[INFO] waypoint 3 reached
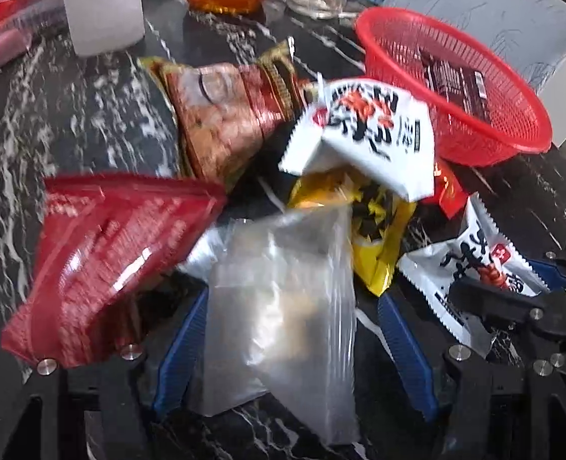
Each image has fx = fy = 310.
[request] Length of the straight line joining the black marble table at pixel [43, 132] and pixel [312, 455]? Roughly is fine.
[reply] Somewhere around 25 cm.
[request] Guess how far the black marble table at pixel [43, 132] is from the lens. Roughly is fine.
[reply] Its depth is about 17 cm.
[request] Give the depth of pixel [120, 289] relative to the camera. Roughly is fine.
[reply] Close to 8 cm.
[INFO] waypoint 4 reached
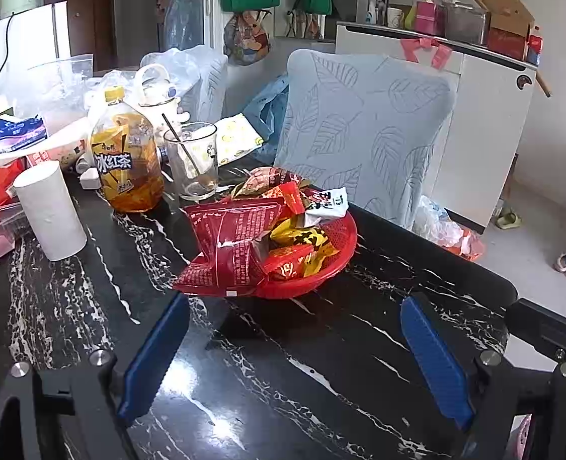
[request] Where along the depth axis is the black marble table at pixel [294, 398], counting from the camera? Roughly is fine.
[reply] Estimated at 25 cm.
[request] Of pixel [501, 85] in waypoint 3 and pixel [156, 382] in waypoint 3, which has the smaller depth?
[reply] Pixel [156, 382] in waypoint 3, by the look of it.
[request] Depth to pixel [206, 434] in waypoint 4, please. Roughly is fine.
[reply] Around 22 cm.
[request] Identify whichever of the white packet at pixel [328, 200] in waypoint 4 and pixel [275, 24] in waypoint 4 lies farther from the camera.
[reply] The farther one is pixel [275, 24] in waypoint 4.
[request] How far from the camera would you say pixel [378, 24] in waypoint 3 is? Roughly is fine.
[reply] Somewhere near 20 cm.
